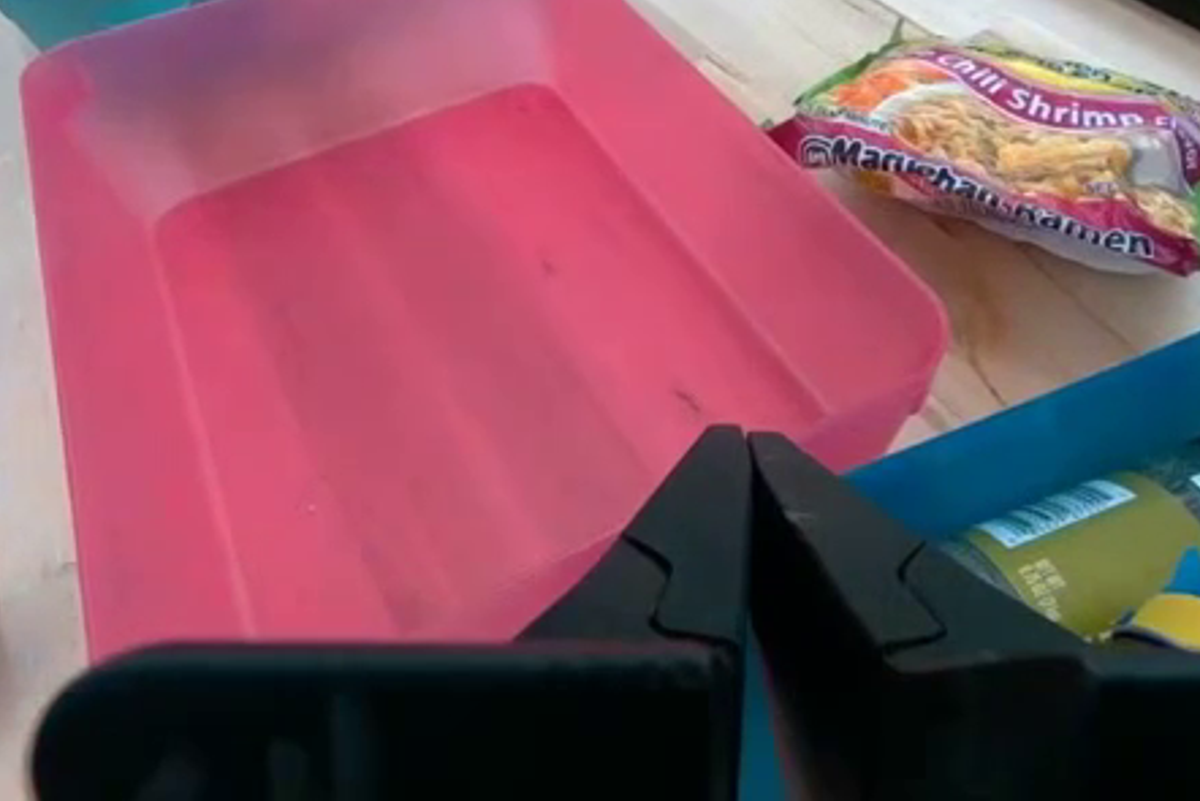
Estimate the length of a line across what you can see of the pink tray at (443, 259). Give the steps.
Physical span: about 18.9 cm
Opposite edges: (61, 402), (819, 190)
Span in pixels = sqrt((819 - 61)^2 + (402 - 190)^2) = 787 px
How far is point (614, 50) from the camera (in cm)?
31.3
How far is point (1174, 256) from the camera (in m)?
0.243
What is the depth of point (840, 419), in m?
0.186
